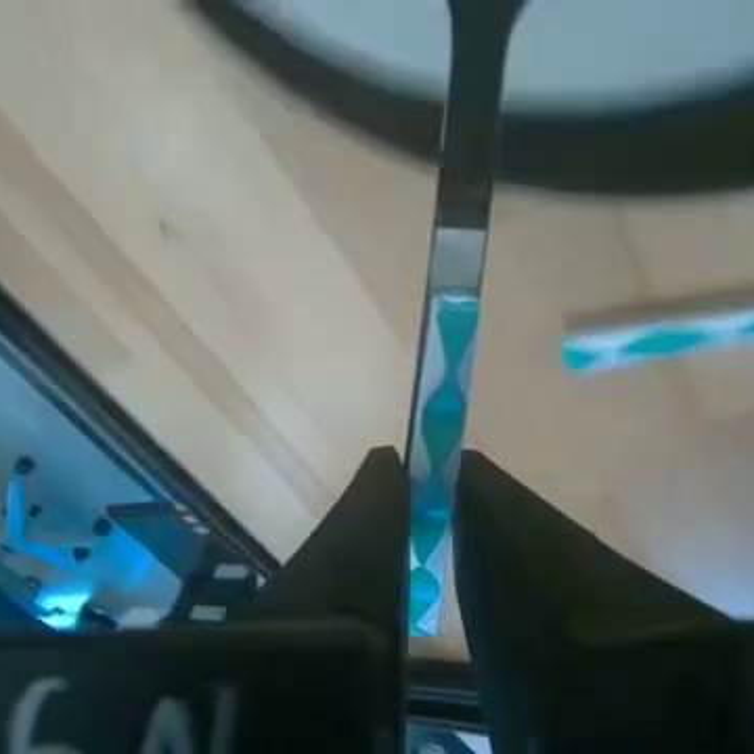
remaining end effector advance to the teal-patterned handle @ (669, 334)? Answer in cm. 11.5 cm
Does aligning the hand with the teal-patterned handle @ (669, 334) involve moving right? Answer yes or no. yes
